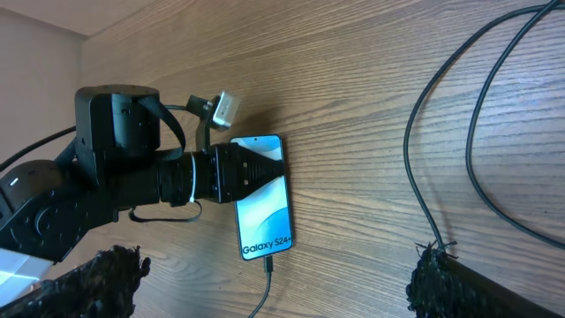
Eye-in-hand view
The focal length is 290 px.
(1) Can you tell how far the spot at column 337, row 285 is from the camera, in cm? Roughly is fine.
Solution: The depth is 37cm.
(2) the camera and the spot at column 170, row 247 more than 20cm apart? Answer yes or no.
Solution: yes
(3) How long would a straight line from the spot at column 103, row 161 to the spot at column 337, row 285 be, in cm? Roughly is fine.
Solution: About 30cm.
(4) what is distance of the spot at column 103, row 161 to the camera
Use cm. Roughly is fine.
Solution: I'd say 26cm.
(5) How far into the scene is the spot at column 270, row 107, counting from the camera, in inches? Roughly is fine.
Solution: I'd say 17in.
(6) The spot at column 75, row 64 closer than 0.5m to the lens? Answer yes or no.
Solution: no
